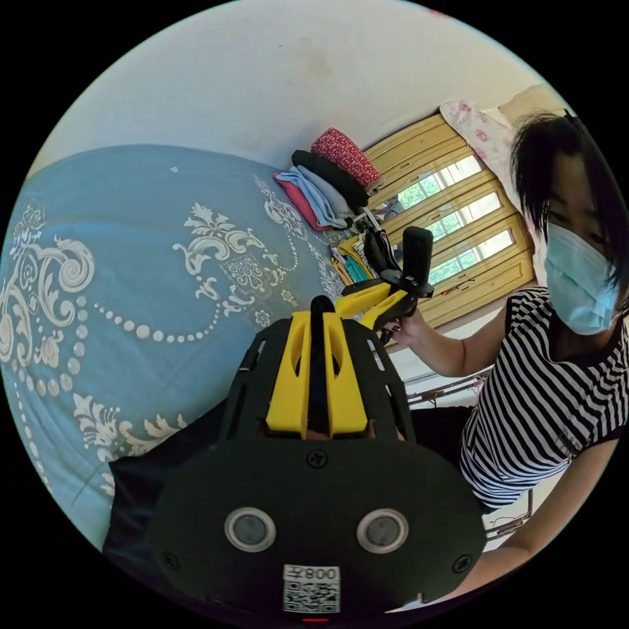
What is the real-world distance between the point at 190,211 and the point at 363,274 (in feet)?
2.395

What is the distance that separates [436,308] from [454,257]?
23.66 inches

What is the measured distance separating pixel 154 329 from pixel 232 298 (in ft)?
0.556

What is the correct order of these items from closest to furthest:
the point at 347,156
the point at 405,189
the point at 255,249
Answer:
the point at 255,249 < the point at 347,156 < the point at 405,189

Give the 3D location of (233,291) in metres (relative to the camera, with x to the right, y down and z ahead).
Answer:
(-0.176, -0.060, 0.362)

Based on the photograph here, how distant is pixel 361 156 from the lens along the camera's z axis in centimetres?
65.0

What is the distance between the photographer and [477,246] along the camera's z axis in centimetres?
131.6

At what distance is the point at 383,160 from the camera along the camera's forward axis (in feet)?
4.020

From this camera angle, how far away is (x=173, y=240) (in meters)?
0.274

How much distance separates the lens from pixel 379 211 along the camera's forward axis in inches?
61.50

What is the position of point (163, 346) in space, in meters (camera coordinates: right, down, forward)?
(-0.227, 0.039, 0.215)

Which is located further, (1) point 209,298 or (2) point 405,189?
(2) point 405,189

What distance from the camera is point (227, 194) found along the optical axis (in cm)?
44.5

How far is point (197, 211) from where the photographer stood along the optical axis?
34.0cm

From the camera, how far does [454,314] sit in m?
1.755

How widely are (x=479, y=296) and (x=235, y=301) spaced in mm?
2237

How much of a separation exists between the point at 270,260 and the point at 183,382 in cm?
39.0

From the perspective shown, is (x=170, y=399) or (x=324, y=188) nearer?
(x=170, y=399)

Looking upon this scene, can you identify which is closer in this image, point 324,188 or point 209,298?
point 209,298

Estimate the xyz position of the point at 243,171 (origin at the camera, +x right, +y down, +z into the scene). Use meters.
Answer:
(-0.296, -0.593, 0.560)

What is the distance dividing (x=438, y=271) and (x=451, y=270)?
138 millimetres

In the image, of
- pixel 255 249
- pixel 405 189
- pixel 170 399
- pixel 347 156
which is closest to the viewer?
pixel 170 399

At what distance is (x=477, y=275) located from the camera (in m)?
1.441
